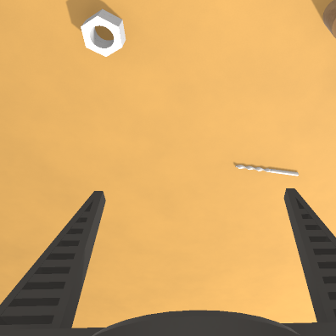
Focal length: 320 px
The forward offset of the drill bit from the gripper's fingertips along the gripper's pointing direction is 128mm.
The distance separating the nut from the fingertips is 143mm.
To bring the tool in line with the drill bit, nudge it right.
